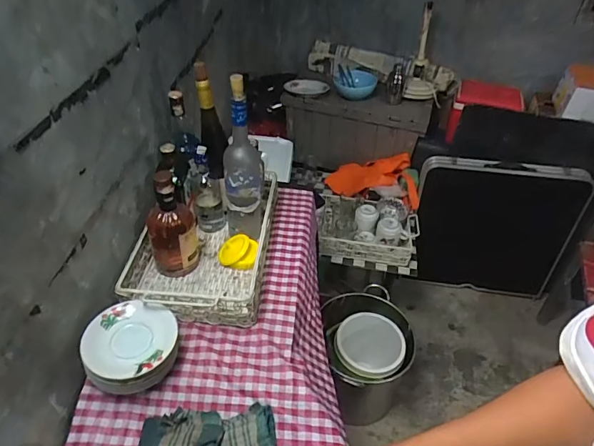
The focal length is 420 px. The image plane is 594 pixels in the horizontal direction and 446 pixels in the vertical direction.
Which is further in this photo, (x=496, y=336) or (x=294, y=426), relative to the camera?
(x=496, y=336)

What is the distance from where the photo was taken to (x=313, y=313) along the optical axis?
922 mm

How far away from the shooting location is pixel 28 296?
56.7cm

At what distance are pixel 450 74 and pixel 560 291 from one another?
105.5 centimetres

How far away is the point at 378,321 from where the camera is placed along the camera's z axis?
1395mm

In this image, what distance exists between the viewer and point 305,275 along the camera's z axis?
0.937 metres

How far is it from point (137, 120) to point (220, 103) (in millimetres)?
549

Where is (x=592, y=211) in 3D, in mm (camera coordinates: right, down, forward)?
(1121, -45, 1584)

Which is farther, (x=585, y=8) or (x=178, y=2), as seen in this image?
(x=585, y=8)

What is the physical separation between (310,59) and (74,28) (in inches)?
48.28

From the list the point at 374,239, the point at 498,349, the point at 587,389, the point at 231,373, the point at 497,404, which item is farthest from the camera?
the point at 498,349

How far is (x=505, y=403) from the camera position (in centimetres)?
40.9

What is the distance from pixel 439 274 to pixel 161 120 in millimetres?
1420

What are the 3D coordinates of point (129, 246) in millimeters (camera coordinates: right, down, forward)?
(-348, 50, 869)

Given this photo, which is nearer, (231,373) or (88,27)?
(88,27)

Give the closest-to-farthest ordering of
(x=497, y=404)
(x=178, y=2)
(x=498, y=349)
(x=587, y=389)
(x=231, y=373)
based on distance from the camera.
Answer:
(x=587, y=389) < (x=497, y=404) < (x=231, y=373) < (x=178, y=2) < (x=498, y=349)

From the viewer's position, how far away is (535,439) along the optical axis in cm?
39.0

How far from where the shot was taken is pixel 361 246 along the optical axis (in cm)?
140.5

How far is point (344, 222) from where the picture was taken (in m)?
1.461

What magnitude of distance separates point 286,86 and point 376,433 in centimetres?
130.6

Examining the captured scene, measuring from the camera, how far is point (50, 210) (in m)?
0.598

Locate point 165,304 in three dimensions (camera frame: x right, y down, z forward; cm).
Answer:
(-23.4, 14.5, 74.7)

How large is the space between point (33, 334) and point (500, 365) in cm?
164.0
